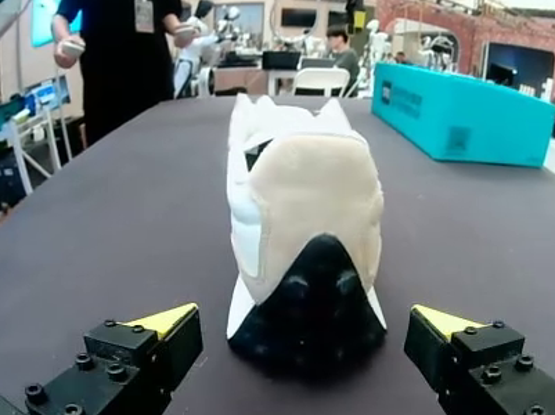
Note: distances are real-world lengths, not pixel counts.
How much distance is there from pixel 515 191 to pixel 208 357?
444 mm

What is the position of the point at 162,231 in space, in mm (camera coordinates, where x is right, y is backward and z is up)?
(-108, -259, -23)

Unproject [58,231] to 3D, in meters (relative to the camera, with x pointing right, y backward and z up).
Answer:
(-0.242, -0.254, -0.027)

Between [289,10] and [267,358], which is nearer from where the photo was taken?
[267,358]

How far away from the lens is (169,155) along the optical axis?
0.434 m

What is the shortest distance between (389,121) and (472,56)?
616.8 cm

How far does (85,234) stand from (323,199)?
0.856 ft

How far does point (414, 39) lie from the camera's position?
478.1cm

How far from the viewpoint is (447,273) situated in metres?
0.202

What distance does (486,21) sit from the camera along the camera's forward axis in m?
3.905

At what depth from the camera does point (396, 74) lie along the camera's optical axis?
53.9cm

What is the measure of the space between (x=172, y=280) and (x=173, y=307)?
0.093ft

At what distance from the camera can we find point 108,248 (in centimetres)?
23.5

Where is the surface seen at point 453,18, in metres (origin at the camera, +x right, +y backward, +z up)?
(3.528, -4.267, 3.949)

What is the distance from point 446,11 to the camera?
425.5cm

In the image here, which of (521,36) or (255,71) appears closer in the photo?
(255,71)

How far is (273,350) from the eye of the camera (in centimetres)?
13.8

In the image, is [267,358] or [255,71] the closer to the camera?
[267,358]

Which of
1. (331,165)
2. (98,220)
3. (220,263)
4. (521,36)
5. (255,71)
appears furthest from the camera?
(521,36)

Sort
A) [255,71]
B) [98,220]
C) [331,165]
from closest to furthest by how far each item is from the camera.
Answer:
[331,165]
[98,220]
[255,71]

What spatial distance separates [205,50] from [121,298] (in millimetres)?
2901

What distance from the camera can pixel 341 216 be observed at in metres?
0.112

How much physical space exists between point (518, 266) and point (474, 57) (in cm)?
657.7
